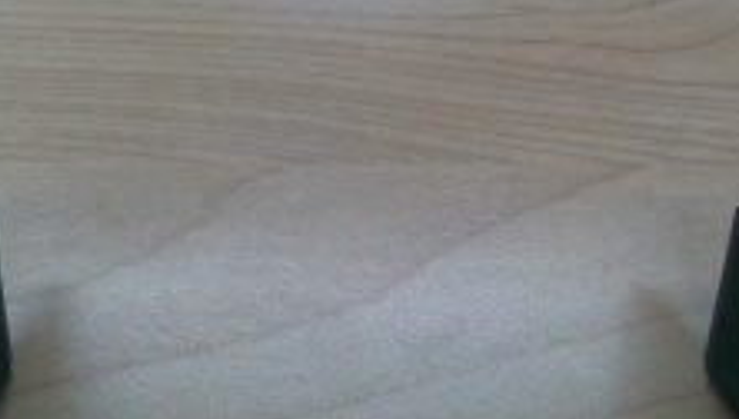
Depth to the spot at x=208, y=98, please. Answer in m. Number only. 0.111
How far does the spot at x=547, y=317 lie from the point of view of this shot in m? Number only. 0.101
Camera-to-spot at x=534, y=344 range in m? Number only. 0.099
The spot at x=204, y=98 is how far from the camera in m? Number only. 0.110
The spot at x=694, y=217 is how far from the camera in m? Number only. 0.109
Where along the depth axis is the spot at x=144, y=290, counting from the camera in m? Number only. 0.097
